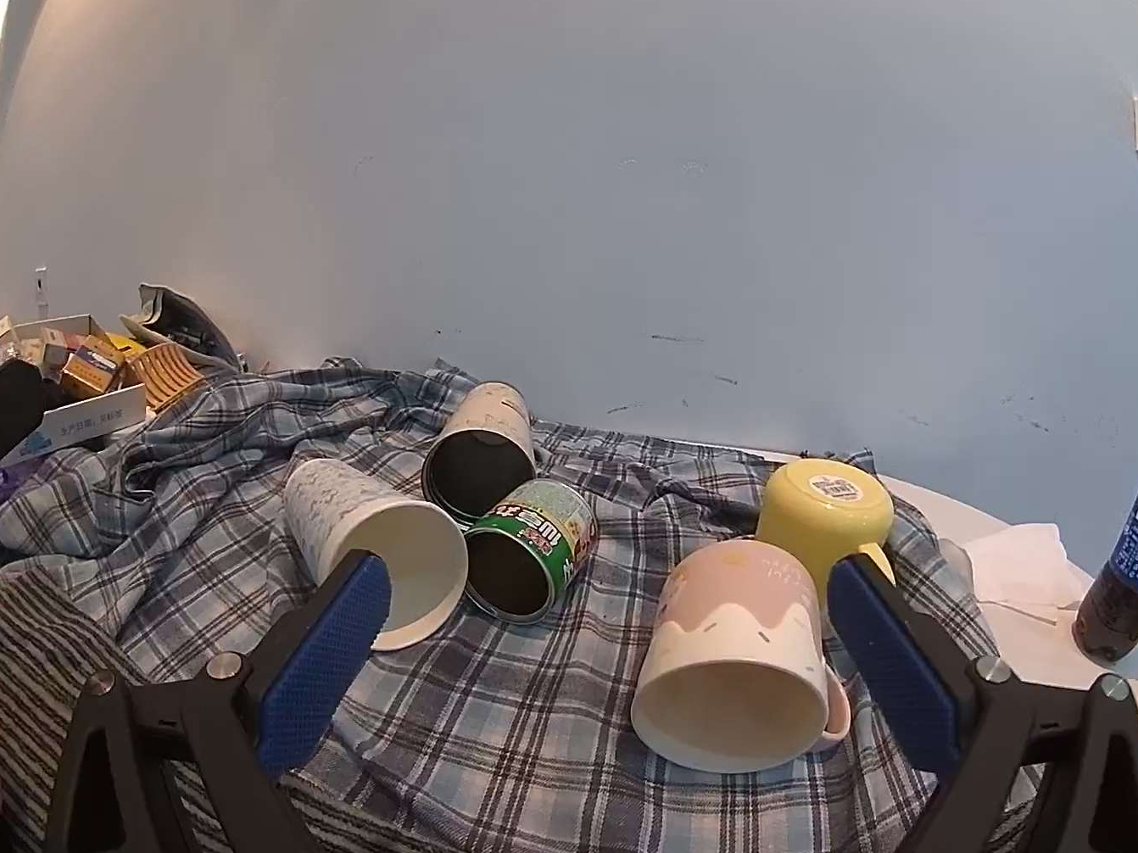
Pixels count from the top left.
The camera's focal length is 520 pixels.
If the plaid cloth seen at [522, 695] were picked up and set down at the yellow mug seen at [828, 521], it would have traveled across the image to the right.
If the robot picked up the green can seen at [531, 547], it would carry it to the yellow mug seen at [828, 521] by moving it to the right in the frame.
The plaid cloth seen at [522, 695] is the target; the vertical direction the green can seen at [531, 547] needs to travel in the image is down.
For the plaid cloth seen at [522, 695] versus the yellow mug seen at [828, 521] in the camera frame, the vertical direction is down.
